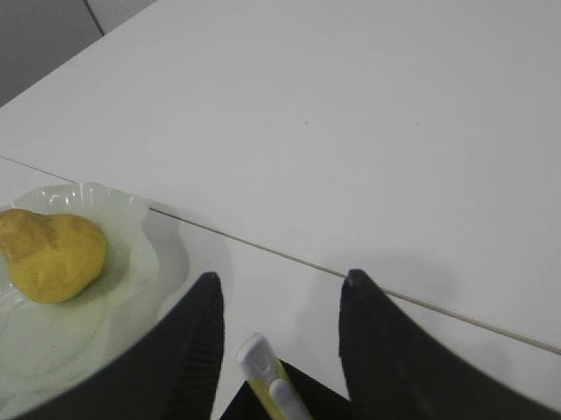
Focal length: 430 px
* **point (3, 262) depth estimate:** 0.382 meters
* **point (195, 226) depth from viewpoint:** 0.395 meters
* **point (308, 171) observed depth:** 0.412 meters
* **point (185, 244) distance to camera:** 0.382 meters
* **measured depth of point (546, 192):** 0.333 meters
* **deeper object, point (452, 311) vs point (138, 148):** point (138, 148)
